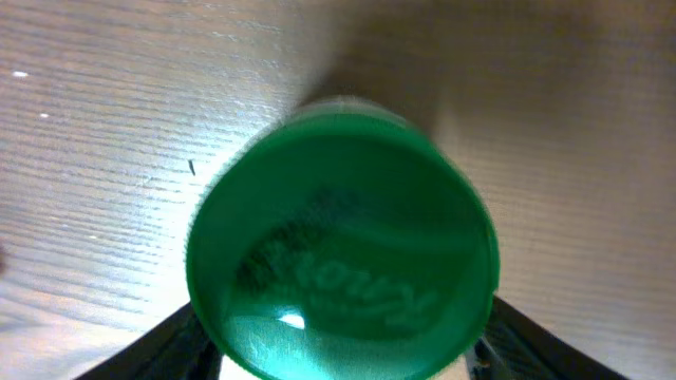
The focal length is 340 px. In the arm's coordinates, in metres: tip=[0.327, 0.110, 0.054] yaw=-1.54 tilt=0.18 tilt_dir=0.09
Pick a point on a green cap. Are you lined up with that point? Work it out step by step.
Green cap: pixel (343, 263)
Spot straight below the gripper: (334, 314)
Offset right in the picture ≈ 0.002 m
Offset up in the picture ≈ 0.026 m
Picture right, in the arm's axes = (cos(yaw), sin(yaw)) = (cos(-1.54), sin(-1.54)) = (0.031, -1.000)
Picture up, in the arm's axes = (-sin(yaw), cos(yaw)) = (1.000, 0.031)
Move = offset right × picture right + offset up × picture up = 0.002 × (0.031, -1.000) + 0.026 × (1.000, 0.031) = (0.026, -0.001) m
New position = tip + move = (0.327, 0.110) + (0.026, -0.001) = (0.353, 0.109) m
Length of the move = √(0.026² + (-0.001)²) = 0.026 m
Lined up (within 0.02 m)? 0.026 ≥ 0.02, so no
